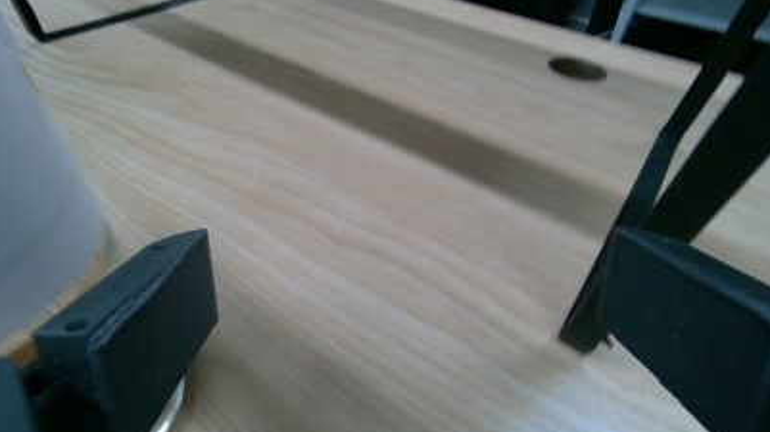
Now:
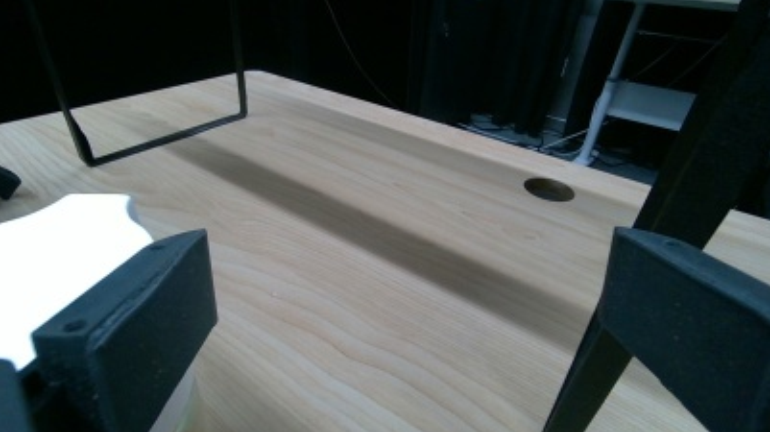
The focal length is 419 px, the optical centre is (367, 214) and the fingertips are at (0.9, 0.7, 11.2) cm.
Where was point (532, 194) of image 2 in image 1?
[558, 74]
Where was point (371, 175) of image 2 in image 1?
[370, 56]
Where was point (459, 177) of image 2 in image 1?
[473, 60]
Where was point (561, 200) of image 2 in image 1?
[591, 81]
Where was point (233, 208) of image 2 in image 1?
[208, 86]
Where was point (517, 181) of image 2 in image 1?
[541, 60]
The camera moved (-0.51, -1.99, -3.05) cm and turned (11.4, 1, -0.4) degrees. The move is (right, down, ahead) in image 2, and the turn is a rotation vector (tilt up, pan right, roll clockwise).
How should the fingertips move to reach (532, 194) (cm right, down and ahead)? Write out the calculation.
Match in image 1: (558, 74)
Lens distortion: small
Without the rotation = (558, 74) rotated by (-11.4, -1, 0.4) degrees = (542, 164)
Parallax in y = 164 - 194 = -30 px
Pixels from centre = 164 - 214 = -50 px
Depth = (focal length × move down - pixels from centre × move ahead) / parallax = (419 × (-1.99) - (-50) × (-3.05)) / (-30) = (-833.81 - 152.5) / (-30) = -986.31 / (-30) = 32.9 cm
Right of the camera = (x - centre x) × depth / focal length = (532 - 367) × 32.9 / 419 = 13.0 cm
Down from the camera = (y - centre y) × depth / focal length = (194 - 214) × 32.9 / 419 = -1.6 cm
From the fingertips = (right, down, depth) - fingertips = (13.0, -1.6, 32.9) - (0.9, 0.7, 11.2) = (12.1, -2.3, 21.7) cm
Between the fingers? no
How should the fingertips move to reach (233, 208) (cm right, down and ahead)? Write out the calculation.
Match in image 1: (208, 86)
Lens distortion: small
Without the rotation = (208, 86) rotated by (-11.4, -1, 0.4) degrees = (207, 171)
Parallax in y = 171 - 208 = -37 px
Pixels from centre = 171 - 214 = -43 px
Depth = (focal length × move down - pixels from centre × move ahead) / parallax = (419 × (-1.99) - (-43) × (-3.05)) / (-37) = (-833.81 - 131.15) / (-37) = -964.96 / (-37) = 26.1 cm
Right of the camera = (x - centre x) × depth / focal length = (233 - 367) × 26.1 / 419 = -8.3 cm
Down from the camera = (y - centre y) × depth / focal length = (208 - 214) × 26.1 / 419 = -0.4 cm
From the fingertips = (right, down, depth) - fingertips = (-8.3, -0.4, 26.1) - (0.9, 0.7, 11.2) = (-9.2, -1.1, 14.9) cm
Between the fingers? no
